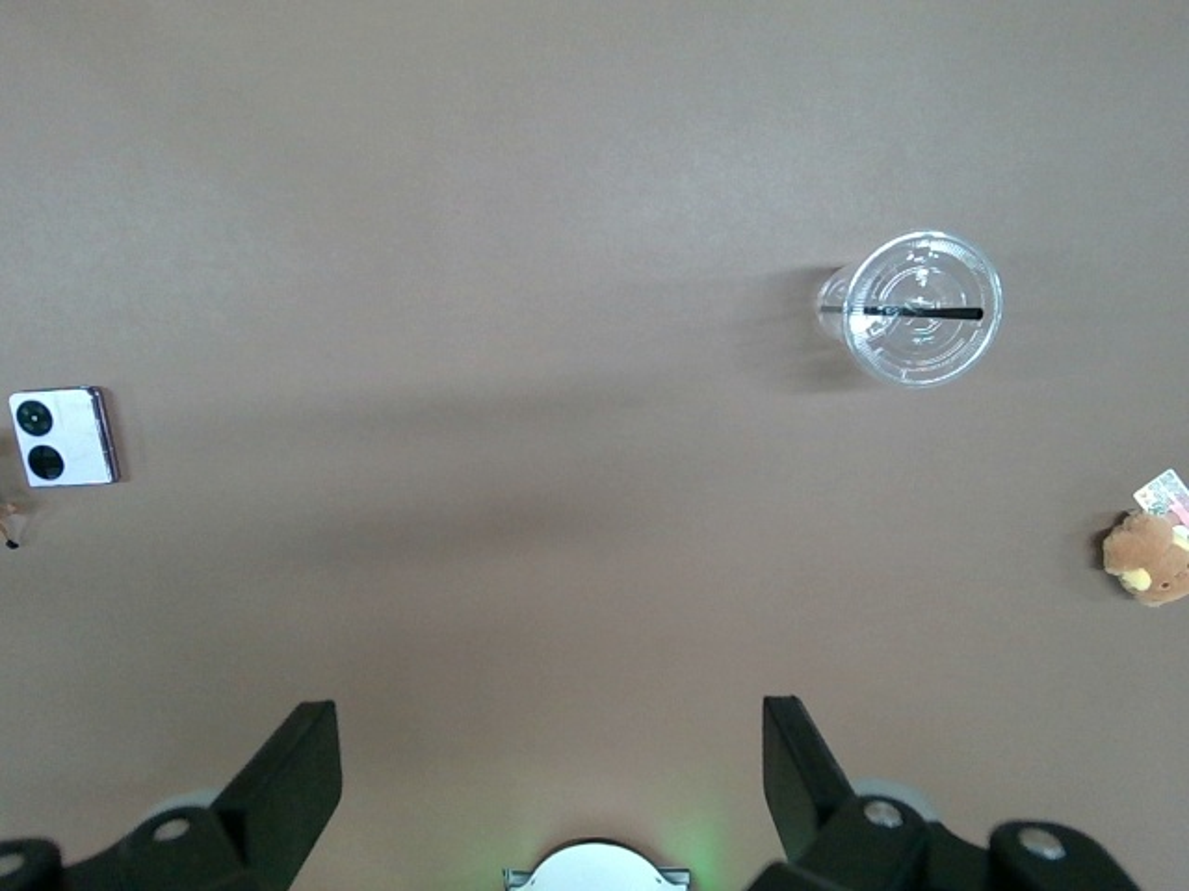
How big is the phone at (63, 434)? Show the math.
Real size ≈ 8.5 cm
Opposite edges: (54, 389), (73, 485)
Apparent size = √((73 − 54)² + (485 − 389)²) = 98 px
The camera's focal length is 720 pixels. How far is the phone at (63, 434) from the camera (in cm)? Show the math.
Distance = focal length × real size ÷ apparent size = 720 × 8.5 ÷ 98 = 62.4 cm
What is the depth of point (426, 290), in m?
0.592
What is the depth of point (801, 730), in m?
0.130
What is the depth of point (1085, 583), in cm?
62.3
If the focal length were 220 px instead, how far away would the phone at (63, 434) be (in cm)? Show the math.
Distance = focal length × real size ÷ apparent size = 220 × 8.5 ÷ 98 = 19.1 cm
